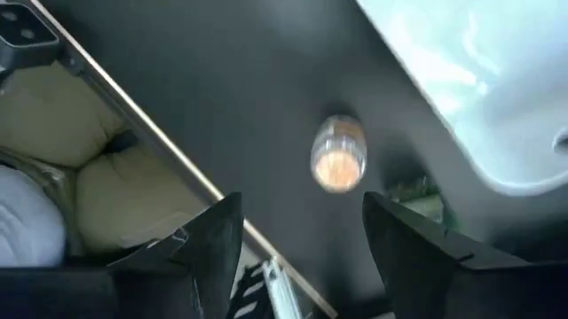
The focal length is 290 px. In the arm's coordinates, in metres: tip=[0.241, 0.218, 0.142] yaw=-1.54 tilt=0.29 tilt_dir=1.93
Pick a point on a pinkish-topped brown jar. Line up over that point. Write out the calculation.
Pinkish-topped brown jar: pixel (338, 163)
Where the gripper would land: (344, 103)
Offset right in the picture ≈ 0.003 m
Offset up in the picture ≈ -0.023 m
Picture right, in the arm's axes = (cos(yaw), sin(yaw)) = (cos(-1.54), sin(-1.54)) = (0.031, -1.000)
Picture up, in the arm's axes = (-sin(yaw), cos(yaw)) = (1.000, 0.031)
Move = offset right × picture right + offset up × picture up = 0.003 × (0.031, -1.000) + (-0.023) × (1.000, 0.031) = (-0.023, -0.004) m
Target = tip + move = (0.241, 0.218) + (-0.023, -0.004) = (0.218, 0.214) m
Length of the move = √((-0.023)² + (-0.004)²) = 0.023 m
Lined up to begin with (within 0.02 m)? 0.023 ≥ 0.02, so no
